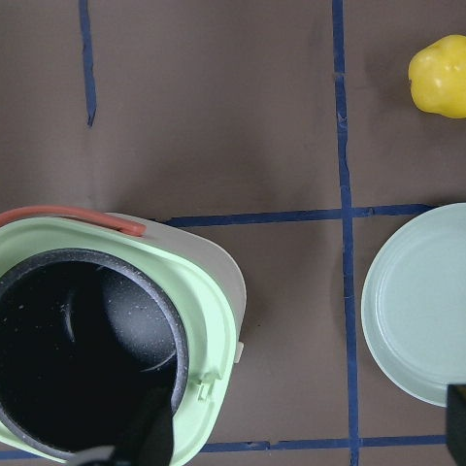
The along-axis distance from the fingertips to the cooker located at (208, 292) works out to 12.6 cm.
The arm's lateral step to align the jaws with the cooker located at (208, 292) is 5.4 cm to the left.
